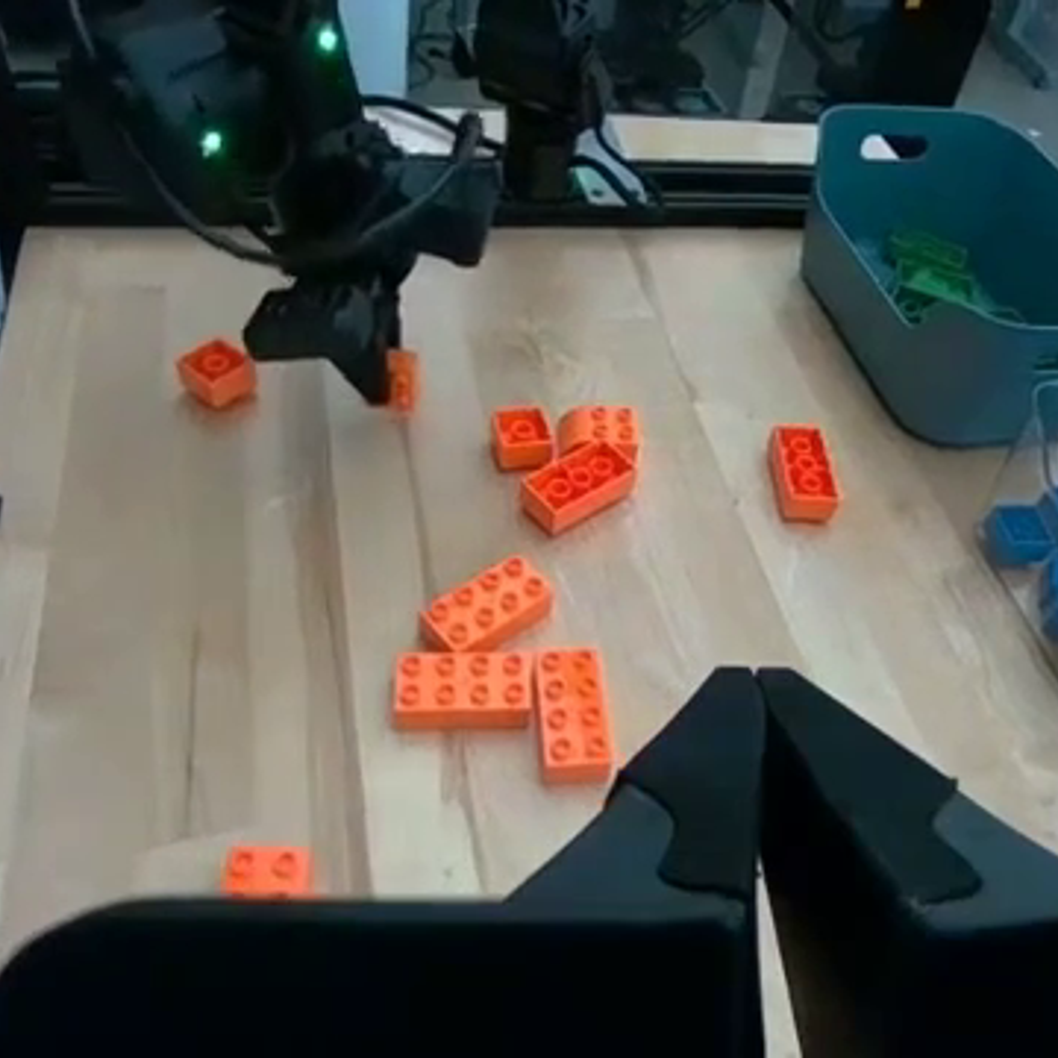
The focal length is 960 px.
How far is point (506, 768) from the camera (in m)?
0.451
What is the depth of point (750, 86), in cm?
254.8
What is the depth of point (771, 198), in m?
0.823
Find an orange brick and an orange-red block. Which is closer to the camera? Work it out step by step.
Orange brick: pixel (501, 601), depth ~ 49.0 cm
Orange-red block: pixel (800, 459), depth ~ 60.0 cm
Compare the depths: 49.0 < 60.0
Closer to the camera: orange brick
